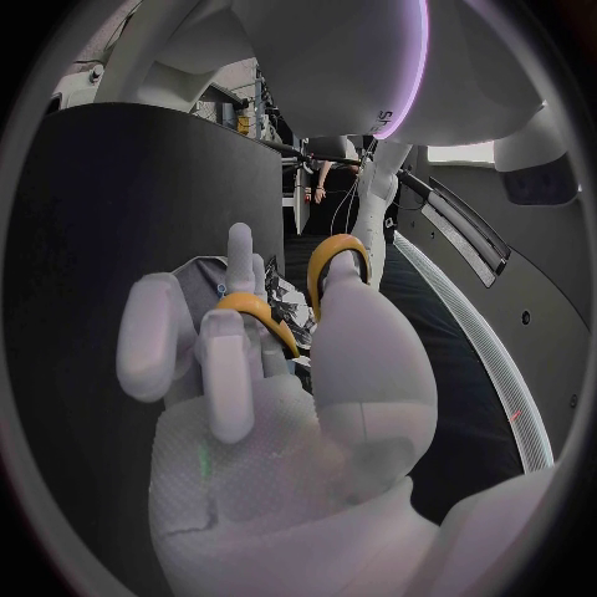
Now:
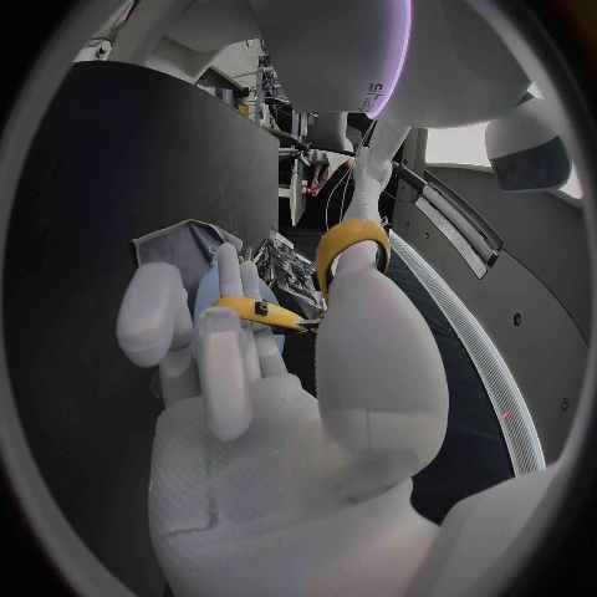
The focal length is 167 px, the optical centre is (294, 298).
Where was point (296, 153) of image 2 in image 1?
[299, 165]
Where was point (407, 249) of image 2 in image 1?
[413, 250]
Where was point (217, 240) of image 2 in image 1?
[223, 269]
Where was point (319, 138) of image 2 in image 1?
[321, 148]
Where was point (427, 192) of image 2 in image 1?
[432, 199]
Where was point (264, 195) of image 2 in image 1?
[268, 214]
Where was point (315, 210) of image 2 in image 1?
[319, 216]
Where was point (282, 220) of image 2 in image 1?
[287, 229]
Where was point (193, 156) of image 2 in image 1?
[195, 189]
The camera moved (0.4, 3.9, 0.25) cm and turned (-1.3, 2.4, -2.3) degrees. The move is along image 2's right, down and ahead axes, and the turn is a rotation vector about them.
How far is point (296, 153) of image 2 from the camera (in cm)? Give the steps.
Same point in image 1: (299, 165)
Lens distortion: too large to triangulate
Depth by eye ≈ 77.8 cm
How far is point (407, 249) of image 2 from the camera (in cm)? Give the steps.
Same point in image 1: (413, 250)
Lens distortion: too large to triangulate
Depth by eye ≈ 210.0 cm
